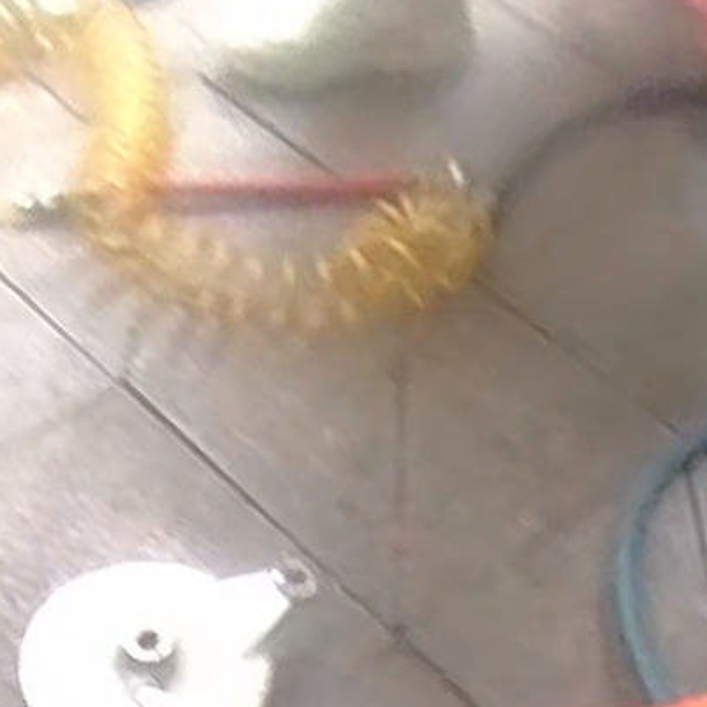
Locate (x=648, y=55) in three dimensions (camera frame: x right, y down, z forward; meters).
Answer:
(0.269, -0.271, 1.293)

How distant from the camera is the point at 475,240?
3.398 feet

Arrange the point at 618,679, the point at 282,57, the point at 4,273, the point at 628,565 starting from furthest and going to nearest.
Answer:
the point at 282,57, the point at 4,273, the point at 628,565, the point at 618,679

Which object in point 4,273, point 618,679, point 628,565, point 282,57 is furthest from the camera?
point 282,57

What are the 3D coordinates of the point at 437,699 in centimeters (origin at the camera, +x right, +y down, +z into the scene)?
(5.3, 21.6, 82.9)

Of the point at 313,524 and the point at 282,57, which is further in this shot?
the point at 282,57

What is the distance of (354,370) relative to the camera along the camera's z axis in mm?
1019

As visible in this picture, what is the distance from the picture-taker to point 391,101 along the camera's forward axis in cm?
129.1

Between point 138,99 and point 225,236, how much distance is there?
18.4 centimetres

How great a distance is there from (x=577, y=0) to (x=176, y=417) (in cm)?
62.4

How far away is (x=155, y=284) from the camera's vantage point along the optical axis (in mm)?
1075

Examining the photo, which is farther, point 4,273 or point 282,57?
point 282,57

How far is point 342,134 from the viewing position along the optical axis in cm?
129.2

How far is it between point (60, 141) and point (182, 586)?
52.8 centimetres

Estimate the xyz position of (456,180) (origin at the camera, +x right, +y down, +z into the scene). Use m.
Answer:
(0.088, -0.149, 1.202)

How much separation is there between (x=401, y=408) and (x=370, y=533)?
0.383 feet

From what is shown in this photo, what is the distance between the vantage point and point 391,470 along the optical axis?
96.6cm

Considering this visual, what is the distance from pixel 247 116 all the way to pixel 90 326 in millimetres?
320

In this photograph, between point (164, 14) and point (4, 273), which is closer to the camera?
point (4, 273)

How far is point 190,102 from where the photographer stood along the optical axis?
124.8 cm

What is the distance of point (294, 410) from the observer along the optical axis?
0.990 metres

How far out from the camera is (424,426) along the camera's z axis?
39.31 inches

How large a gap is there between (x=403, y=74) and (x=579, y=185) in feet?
0.630
